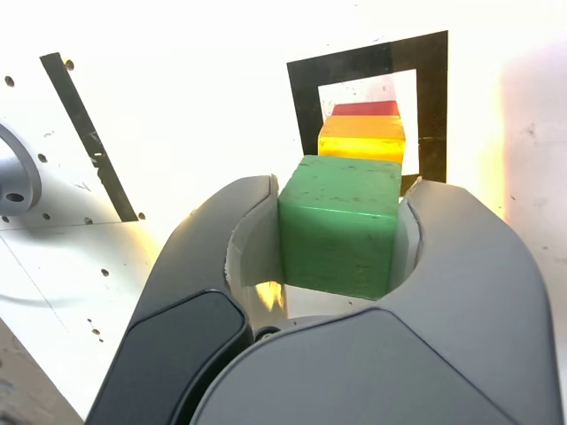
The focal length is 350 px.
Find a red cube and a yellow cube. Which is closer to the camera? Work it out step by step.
Red cube: at (366, 110), depth ~ 20.9 cm
Yellow cube: at (362, 138), depth ~ 15.9 cm
Depths: 15.9 < 20.9
Answer: yellow cube
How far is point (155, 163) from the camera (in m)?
0.291
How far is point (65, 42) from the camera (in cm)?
25.4
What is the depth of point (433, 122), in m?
0.226
